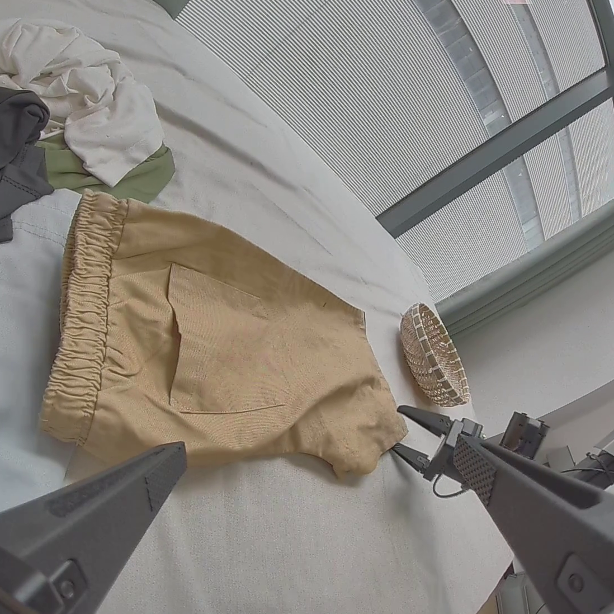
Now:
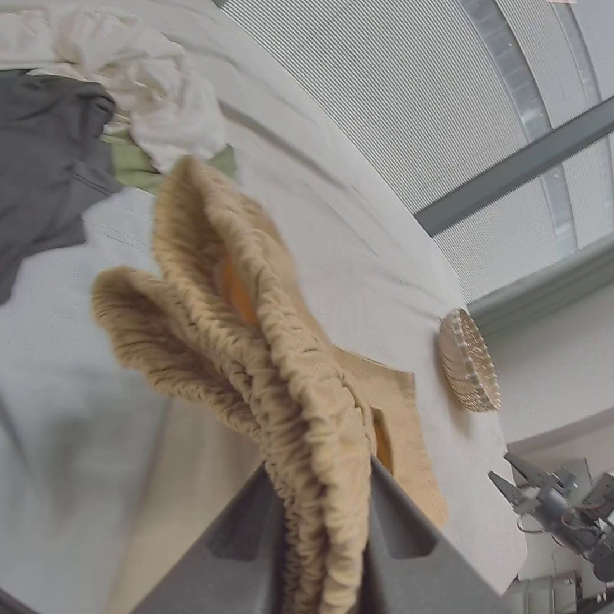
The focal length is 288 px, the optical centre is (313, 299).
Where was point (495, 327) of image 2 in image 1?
[463, 326]
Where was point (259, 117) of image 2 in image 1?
[205, 122]
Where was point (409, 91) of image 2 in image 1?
[365, 94]
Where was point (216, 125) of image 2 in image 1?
[151, 128]
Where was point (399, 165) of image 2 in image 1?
[359, 168]
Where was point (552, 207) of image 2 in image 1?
[517, 204]
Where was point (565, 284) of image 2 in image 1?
[531, 277]
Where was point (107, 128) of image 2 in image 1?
[42, 134]
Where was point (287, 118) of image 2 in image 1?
[237, 122]
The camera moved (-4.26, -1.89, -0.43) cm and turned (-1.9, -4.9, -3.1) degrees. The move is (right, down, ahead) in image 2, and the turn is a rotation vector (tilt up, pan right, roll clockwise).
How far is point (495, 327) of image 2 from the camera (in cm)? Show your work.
Match in image 1: (463, 326)
Lens distortion: too large to triangulate
Estimated depth ≈ 177.2 cm
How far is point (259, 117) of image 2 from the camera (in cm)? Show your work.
Match in image 1: (205, 122)
Lens distortion: too large to triangulate
Estimated depth ≈ 46.2 cm
